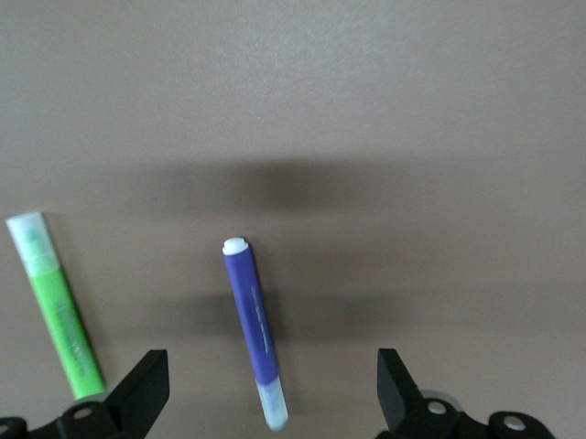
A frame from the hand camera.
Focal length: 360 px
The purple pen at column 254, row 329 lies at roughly 219 mm from the camera.
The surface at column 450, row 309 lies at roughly 218 mm from the camera.
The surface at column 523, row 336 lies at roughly 222 mm from the camera.
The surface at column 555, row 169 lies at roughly 192 mm from the camera.
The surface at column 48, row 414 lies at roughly 248 mm from the camera.
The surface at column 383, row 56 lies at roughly 178 mm from the camera.
